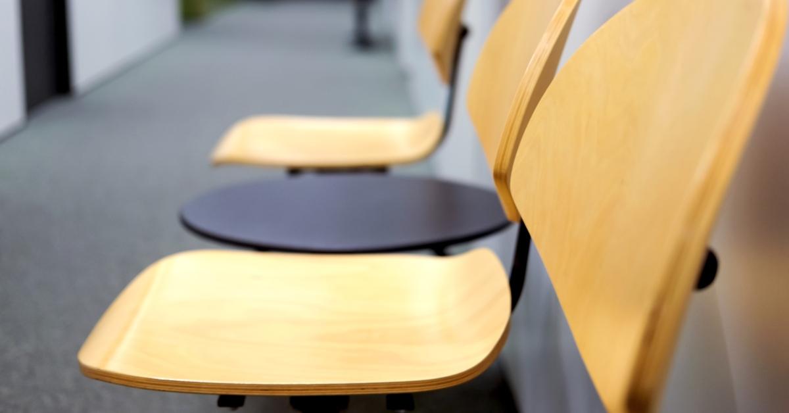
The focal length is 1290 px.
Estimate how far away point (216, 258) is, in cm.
147.0
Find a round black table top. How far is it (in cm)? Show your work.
Location: (346, 215)
Edge pixels: (181, 215), (502, 212)
Apparent size = √((502 − 181)² + (215 − 212)²) = 321 px
Real size ≈ 40.2 cm
Distance from the camera = focal length × real size ÷ apparent size = 1290 × 40.2 ÷ 321 = 161.6 cm
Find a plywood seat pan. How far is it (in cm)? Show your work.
Location: (302, 325)
Edge pixels: (91, 334), (507, 315)
Apparent size = √((507 − 91)² + (334 − 315)²) = 416 px
Real size ≈ 42.8 cm
Distance from the camera = focal length × real size ÷ apparent size = 1290 × 42.8 ÷ 416 = 132.7 cm
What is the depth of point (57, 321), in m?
1.957
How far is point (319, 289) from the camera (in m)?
1.410
